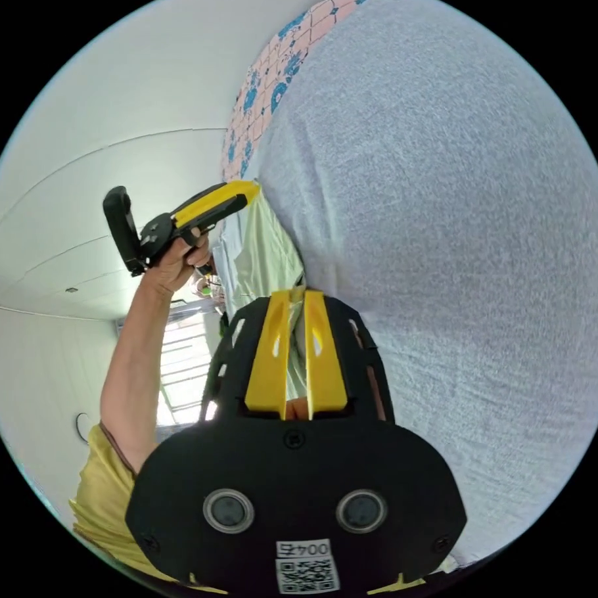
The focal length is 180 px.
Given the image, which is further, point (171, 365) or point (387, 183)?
point (171, 365)

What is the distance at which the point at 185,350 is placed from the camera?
3.178 meters

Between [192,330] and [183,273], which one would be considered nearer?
[183,273]

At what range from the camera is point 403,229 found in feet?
0.294

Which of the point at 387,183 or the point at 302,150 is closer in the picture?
the point at 387,183

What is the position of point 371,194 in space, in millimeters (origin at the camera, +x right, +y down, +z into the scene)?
(46, -66, 100)

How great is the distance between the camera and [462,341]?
0.231ft

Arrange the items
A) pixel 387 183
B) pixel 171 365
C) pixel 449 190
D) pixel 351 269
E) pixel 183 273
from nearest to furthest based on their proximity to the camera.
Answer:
pixel 449 190
pixel 387 183
pixel 351 269
pixel 183 273
pixel 171 365

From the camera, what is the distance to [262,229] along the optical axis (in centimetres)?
28.1

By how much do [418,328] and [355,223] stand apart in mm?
81

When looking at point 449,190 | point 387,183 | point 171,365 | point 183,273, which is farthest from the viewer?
point 171,365

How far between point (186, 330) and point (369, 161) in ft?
12.830

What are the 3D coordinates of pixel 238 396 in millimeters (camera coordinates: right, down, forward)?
(-23, 36, 60)

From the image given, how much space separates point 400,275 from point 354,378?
68 millimetres

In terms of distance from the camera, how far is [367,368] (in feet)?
0.232

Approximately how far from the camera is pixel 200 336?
3.305 m

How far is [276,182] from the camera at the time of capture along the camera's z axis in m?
0.204

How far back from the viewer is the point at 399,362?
110 mm

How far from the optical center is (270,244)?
0.261 metres

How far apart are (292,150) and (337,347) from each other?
0.647 feet

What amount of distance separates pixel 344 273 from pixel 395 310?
0.168 feet

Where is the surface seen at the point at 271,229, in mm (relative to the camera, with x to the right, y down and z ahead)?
(-39, -98, 245)

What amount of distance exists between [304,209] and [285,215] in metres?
0.043
